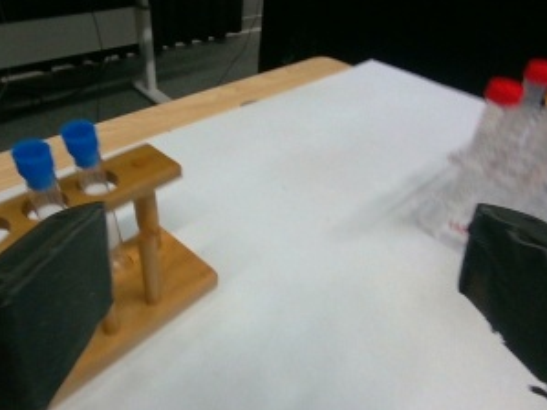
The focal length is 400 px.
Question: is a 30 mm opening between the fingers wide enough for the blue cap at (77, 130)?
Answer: Yes.

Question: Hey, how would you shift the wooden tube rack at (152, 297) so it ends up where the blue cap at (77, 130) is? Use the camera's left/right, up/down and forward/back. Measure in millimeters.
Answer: left: 25, then up: 91, then back: 48

